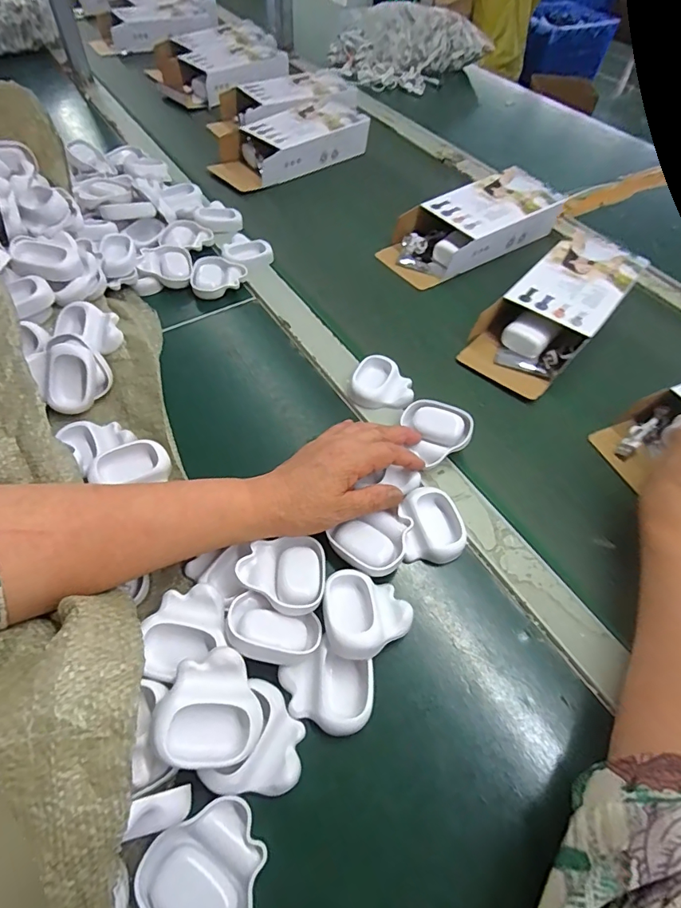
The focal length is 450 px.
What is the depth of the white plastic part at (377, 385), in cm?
46.0
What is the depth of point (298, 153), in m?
0.654
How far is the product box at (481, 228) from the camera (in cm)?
59.6
